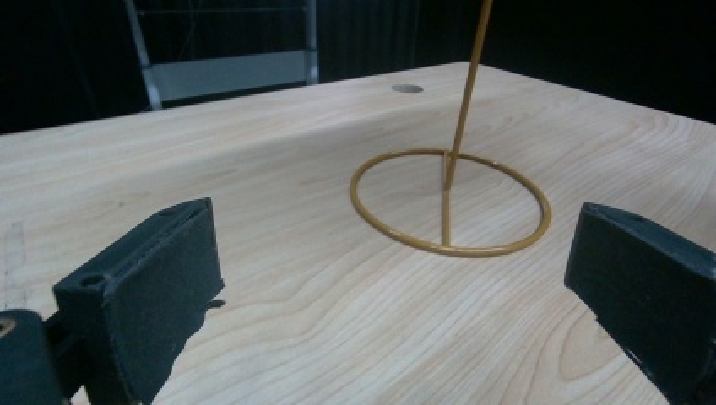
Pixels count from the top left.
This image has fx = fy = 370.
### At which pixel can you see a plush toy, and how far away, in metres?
Not in frame

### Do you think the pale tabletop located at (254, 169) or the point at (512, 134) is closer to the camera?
The pale tabletop located at (254, 169)

